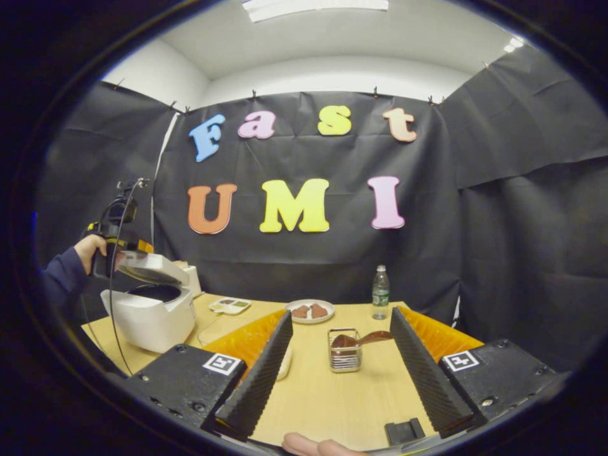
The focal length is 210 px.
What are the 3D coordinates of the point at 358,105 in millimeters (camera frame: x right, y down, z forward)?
(289, -848, 994)

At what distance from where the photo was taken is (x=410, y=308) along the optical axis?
2.933 ft

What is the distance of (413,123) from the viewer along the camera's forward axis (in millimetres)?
933

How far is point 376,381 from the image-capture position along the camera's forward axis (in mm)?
302

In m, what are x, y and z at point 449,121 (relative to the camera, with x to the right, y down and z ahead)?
(0.833, -0.756, 0.830)

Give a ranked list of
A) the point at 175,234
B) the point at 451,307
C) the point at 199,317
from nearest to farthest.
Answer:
1. the point at 199,317
2. the point at 451,307
3. the point at 175,234

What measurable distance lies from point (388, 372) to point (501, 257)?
0.724m

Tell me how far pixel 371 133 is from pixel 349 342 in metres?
1.107

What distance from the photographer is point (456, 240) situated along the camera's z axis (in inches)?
33.04

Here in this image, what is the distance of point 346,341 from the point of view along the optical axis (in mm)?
391

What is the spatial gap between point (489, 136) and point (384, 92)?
0.768 m

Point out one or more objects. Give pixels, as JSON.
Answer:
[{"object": "wire chopstick holder", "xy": [345, 358]}, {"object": "white rice cooker", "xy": [149, 320]}, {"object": "wooden table", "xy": [335, 399]}, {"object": "water bottle", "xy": [379, 292]}, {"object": "small black block", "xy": [402, 432]}]

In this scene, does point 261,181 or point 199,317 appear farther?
point 261,181

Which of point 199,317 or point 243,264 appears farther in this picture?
point 243,264

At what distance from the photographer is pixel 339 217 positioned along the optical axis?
38.72 inches

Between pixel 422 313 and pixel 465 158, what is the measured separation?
0.998 meters

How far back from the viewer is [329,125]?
100.9 cm

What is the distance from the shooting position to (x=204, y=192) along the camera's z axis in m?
1.050
